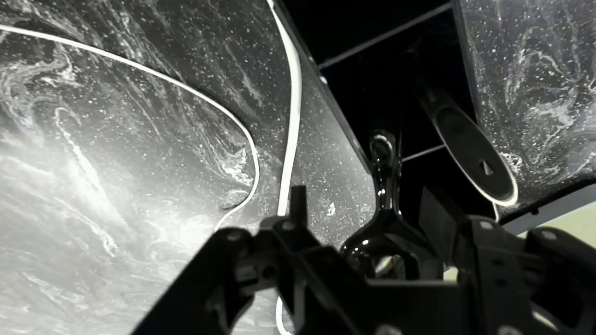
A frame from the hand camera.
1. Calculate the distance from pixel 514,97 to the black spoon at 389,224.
187 millimeters.
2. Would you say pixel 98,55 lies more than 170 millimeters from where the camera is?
Yes.
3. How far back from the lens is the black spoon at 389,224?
193 millimeters.
